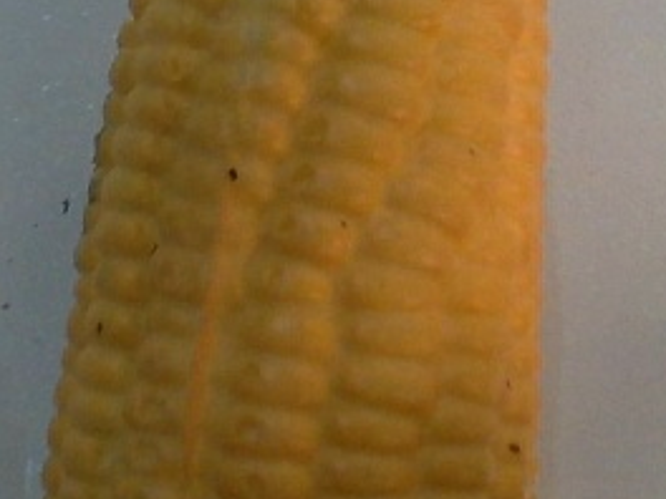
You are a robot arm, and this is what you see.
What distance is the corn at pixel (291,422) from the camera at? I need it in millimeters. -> 80 mm
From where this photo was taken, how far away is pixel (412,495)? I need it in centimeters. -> 8.1 cm
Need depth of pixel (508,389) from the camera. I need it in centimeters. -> 8.6 cm
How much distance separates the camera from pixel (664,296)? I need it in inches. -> 5.3 in
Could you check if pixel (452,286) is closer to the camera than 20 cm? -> yes
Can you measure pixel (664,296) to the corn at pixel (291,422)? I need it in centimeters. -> 7.2 cm
